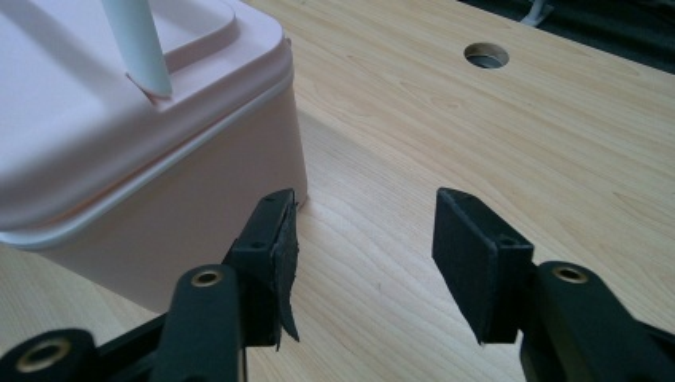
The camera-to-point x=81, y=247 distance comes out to 14.7 cm.
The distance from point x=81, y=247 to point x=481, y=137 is 31.1 cm.
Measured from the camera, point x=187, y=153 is 16.1 cm away.
